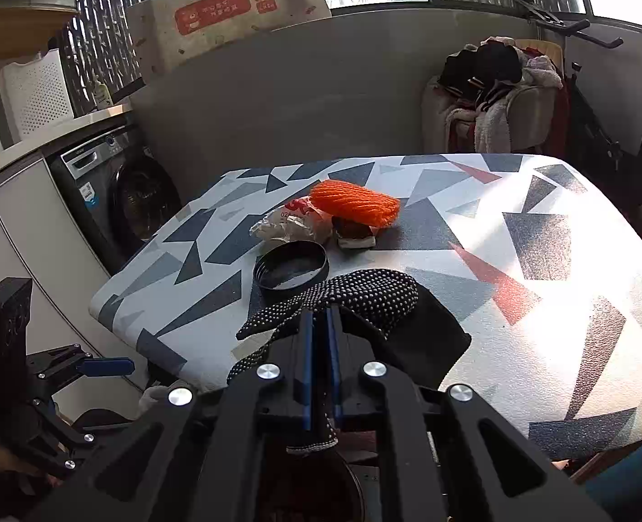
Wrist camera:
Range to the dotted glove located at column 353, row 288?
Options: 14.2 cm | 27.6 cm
14.2 cm

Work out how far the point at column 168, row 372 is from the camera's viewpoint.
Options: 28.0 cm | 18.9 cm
28.0 cm

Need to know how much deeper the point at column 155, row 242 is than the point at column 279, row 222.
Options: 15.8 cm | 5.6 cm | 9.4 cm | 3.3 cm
15.8 cm

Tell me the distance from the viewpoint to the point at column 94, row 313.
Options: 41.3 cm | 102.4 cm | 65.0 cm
41.3 cm

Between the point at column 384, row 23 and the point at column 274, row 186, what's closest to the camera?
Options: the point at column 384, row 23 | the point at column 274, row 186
the point at column 274, row 186

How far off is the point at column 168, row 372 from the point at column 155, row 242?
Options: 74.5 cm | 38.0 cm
38.0 cm

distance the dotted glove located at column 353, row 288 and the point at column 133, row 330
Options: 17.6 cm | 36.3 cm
36.3 cm

